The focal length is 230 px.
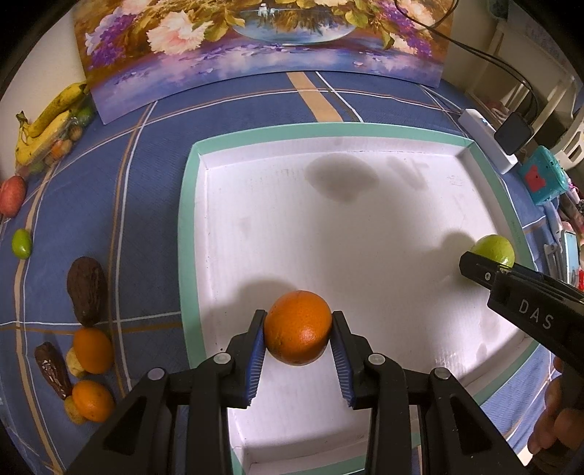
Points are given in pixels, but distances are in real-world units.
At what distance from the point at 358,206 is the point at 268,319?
109mm

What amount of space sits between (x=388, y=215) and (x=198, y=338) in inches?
6.11

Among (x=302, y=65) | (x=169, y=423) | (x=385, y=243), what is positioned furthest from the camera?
(x=302, y=65)

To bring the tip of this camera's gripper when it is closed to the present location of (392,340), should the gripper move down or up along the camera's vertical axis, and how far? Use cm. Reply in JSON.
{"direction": "down", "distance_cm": 2.0}

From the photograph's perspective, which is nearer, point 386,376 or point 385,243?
point 386,376

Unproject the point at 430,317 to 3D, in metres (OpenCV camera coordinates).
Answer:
(0.098, 0.044, 0.136)

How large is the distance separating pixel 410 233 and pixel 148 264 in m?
0.202

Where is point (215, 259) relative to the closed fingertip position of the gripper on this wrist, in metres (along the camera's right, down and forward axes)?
(-0.053, -0.033, 0.012)

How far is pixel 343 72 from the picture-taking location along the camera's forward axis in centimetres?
25.0

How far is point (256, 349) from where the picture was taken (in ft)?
0.278

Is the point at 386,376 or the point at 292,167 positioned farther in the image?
the point at 292,167

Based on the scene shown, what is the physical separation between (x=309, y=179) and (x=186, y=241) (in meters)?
0.102

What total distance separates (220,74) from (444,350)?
395 mm

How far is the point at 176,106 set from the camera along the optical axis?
205mm

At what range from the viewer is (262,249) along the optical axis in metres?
0.146

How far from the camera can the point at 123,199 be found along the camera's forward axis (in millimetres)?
157

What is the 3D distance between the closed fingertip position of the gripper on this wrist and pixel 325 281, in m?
0.029

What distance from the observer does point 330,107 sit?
199mm

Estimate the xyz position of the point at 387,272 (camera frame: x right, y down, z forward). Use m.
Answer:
(0.064, 0.011, 0.146)

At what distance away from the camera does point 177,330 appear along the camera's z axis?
128mm

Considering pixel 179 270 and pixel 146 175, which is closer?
pixel 179 270

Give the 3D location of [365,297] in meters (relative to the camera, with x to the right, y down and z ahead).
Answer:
(0.046, 0.027, 0.139)

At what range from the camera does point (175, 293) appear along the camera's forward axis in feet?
0.446

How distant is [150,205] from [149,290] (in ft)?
0.239

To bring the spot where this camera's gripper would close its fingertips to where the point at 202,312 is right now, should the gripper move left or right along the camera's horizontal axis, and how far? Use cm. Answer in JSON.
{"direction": "left", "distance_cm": 5.7}

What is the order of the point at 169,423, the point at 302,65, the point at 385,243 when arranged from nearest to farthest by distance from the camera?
the point at 169,423 → the point at 385,243 → the point at 302,65

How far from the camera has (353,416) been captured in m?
0.113
